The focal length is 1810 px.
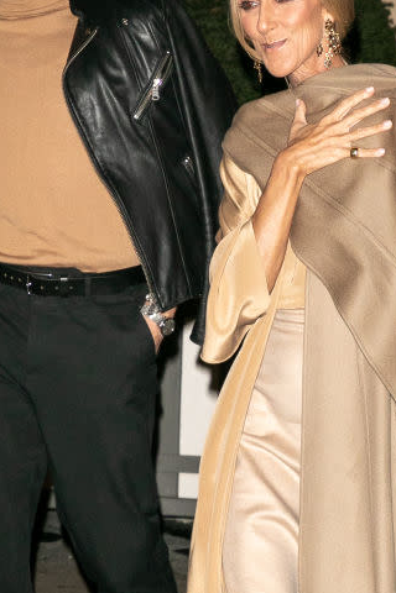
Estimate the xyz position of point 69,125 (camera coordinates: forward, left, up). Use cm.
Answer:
(446, 31, 42)

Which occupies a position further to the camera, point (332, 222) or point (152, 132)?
point (152, 132)

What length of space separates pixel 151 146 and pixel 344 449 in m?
1.12

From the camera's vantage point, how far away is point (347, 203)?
3878 mm

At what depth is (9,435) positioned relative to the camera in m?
4.46

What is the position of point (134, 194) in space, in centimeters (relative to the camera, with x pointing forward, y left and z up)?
(449, 16, 25)

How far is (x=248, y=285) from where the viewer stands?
3.86m

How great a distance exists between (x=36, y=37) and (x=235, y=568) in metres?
1.51

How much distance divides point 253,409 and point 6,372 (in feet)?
2.61

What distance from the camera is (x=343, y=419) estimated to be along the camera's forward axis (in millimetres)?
3804

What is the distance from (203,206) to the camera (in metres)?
4.66

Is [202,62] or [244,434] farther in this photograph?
[202,62]

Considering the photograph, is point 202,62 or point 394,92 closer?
point 394,92

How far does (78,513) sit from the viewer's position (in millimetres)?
4529

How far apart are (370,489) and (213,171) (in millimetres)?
1144

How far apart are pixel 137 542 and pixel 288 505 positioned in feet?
2.56

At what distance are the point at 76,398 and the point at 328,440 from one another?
0.87 meters

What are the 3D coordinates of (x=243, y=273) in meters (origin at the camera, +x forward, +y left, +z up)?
(3.88, -0.10, 0.05)

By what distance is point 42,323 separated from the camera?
4.44 metres

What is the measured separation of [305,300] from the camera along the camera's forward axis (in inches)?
156

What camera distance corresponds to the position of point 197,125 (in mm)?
4659
